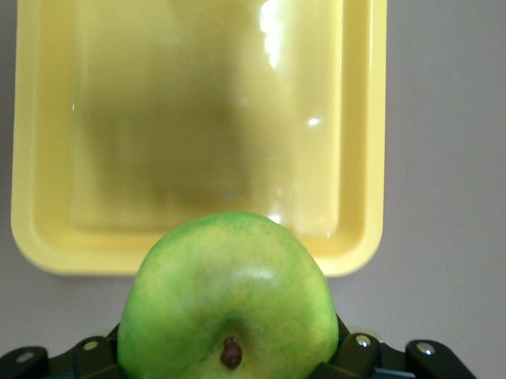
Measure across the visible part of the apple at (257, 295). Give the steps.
Actual span ≈ 6.9 cm
Edge pixels: (128, 295), (331, 295)
Span in the image = 331 - 128 = 203 px
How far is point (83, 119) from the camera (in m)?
0.235
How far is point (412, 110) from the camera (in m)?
0.258
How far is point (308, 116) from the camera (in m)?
0.247
